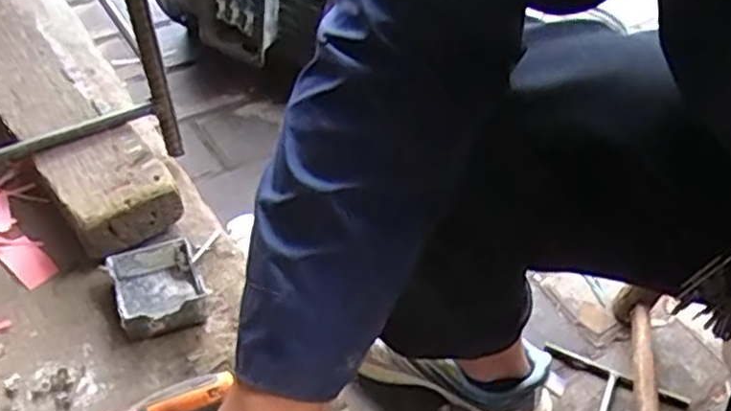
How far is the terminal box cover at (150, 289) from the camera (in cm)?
63.2
